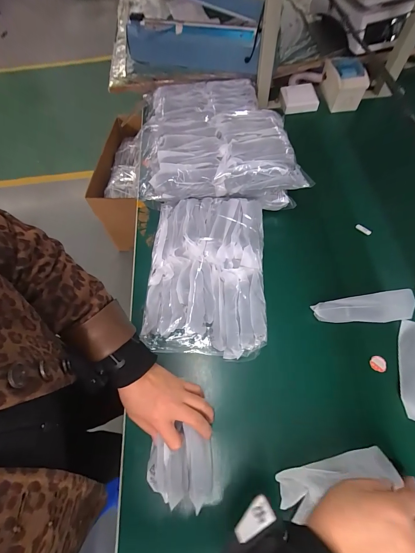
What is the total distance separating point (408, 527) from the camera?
263 mm

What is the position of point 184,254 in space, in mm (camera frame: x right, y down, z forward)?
(-44, -41, 499)

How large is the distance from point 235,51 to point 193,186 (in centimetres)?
44.0

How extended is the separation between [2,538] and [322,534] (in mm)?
267

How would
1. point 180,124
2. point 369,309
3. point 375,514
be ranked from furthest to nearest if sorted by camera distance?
point 180,124, point 369,309, point 375,514

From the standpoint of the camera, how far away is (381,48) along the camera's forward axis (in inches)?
26.95

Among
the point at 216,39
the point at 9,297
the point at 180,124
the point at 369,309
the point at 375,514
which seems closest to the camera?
the point at 9,297

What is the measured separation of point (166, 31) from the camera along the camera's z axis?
2.227 feet

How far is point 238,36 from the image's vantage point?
2.142ft

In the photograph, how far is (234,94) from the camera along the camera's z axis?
0.671 m

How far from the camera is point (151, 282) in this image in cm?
48.4

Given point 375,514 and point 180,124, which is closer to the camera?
point 375,514

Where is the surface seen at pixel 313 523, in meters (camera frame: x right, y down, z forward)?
(0.102, 0.239, 0.274)

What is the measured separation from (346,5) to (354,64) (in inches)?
4.77

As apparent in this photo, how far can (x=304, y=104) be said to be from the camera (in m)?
0.718

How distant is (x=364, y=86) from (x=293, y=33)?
0.326m

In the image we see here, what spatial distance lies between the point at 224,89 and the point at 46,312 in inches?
26.71

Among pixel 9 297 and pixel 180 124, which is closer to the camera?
pixel 9 297

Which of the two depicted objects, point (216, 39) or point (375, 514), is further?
point (216, 39)

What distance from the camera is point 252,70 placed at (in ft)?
2.401

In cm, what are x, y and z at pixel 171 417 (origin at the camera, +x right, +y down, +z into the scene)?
(-4.9, 18.7, 36.4)

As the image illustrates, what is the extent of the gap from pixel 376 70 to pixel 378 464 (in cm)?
90.4

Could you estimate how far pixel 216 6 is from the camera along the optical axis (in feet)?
2.087
